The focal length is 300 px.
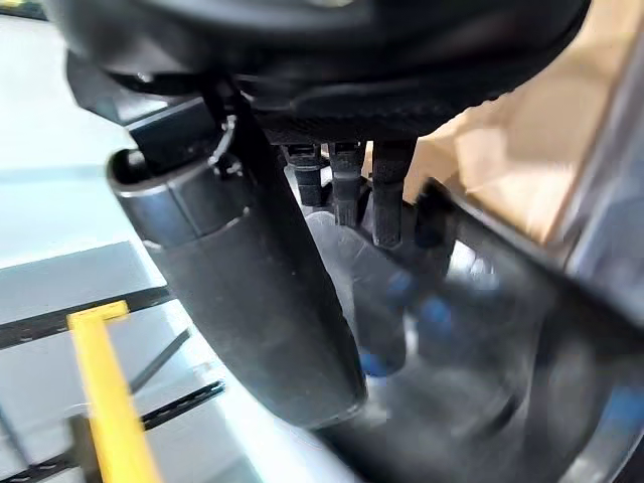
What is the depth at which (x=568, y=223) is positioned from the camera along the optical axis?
0.136m

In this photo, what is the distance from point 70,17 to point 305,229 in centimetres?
4.9

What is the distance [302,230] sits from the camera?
0.218ft

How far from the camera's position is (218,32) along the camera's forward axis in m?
0.041

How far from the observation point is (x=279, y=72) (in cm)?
4.8

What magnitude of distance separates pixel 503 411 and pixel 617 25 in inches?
7.40

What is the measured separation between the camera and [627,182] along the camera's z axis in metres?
0.114

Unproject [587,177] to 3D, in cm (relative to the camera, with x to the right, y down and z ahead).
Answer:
(10.7, -2.9, 12.1)

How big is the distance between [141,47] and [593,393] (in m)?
0.212

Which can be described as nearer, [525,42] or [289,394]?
[525,42]

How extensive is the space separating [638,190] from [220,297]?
153mm

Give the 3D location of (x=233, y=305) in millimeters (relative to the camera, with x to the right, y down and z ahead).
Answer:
(-18, 11, 62)

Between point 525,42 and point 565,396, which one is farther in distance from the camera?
point 565,396

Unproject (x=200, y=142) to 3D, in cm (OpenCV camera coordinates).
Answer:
(-2.0, -1.8, 5.1)

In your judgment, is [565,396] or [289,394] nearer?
[289,394]

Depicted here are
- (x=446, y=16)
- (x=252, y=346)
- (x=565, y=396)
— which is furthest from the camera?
(x=565, y=396)

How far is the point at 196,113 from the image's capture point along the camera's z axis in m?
0.049

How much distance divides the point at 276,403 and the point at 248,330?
2.5 cm

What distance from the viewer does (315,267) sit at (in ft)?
0.227

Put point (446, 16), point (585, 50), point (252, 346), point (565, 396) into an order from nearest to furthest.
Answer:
point (446, 16) → point (252, 346) → point (585, 50) → point (565, 396)

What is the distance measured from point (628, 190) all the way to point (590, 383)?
9.4 centimetres

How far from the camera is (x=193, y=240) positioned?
54mm

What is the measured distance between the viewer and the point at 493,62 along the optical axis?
0.048 meters
